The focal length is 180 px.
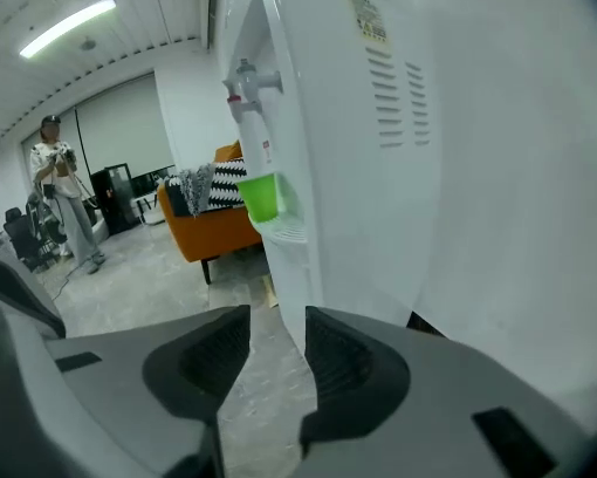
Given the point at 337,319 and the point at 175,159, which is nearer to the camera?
the point at 337,319

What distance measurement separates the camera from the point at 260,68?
0.596 ft

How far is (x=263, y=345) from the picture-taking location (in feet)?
1.797

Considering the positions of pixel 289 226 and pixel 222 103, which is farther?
pixel 222 103

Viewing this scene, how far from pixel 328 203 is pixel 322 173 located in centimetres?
2.9

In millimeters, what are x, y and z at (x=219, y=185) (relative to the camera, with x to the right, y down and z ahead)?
(-322, -216, 650)

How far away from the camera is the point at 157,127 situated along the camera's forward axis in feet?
6.571

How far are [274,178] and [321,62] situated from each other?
0.174 m

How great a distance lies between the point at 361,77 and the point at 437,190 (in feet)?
0.823

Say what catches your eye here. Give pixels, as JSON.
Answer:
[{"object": "person", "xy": [59, 193]}]

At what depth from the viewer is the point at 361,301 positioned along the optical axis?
0.875ft

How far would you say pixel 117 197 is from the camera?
1.861 meters

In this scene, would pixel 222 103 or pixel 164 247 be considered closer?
pixel 164 247

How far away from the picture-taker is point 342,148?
0.155 meters

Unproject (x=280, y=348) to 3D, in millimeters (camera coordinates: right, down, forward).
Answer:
(-52, 359, 533)

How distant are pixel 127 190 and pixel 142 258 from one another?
73.77 inches

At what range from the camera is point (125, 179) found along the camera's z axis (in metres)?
1.930

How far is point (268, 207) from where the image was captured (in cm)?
27.6
